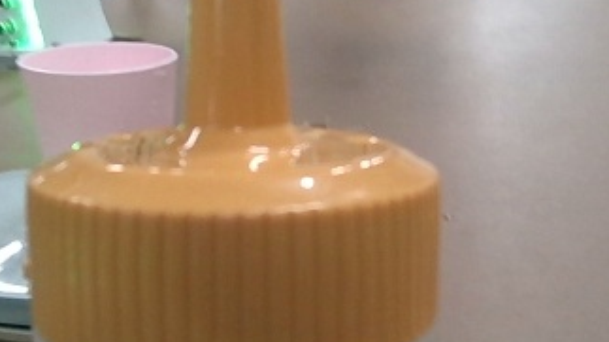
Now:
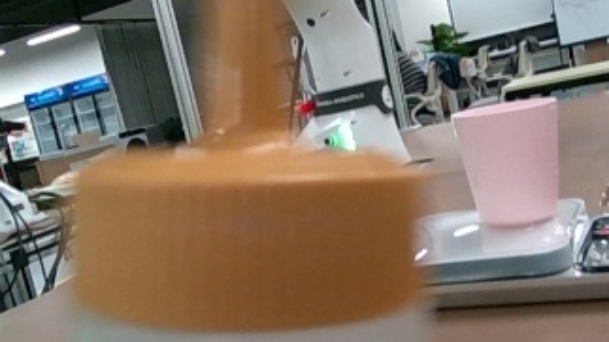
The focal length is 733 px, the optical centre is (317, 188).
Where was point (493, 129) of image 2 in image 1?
[64, 96]
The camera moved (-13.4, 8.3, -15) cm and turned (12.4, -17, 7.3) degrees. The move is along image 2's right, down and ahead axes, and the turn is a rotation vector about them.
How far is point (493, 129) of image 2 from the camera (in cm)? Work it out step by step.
In image 1: (64, 96)
Lens distortion: small
Without the rotation = (64, 96) rotated by (-12.4, 17, -7.3) degrees = (292, 274)
Disparity in x = 292 - 493 = -201 px
Pixels from centre = 292 - 317 = -25 px
Depth = (focal length * move right - pixels from centre * move ahead) / disparity = (733 * (-13.4) - (-25) * (-15)) / (-201) = (-9822.2 - 375) / (-201) = -10197.2 / (-201) = 50.7 cm
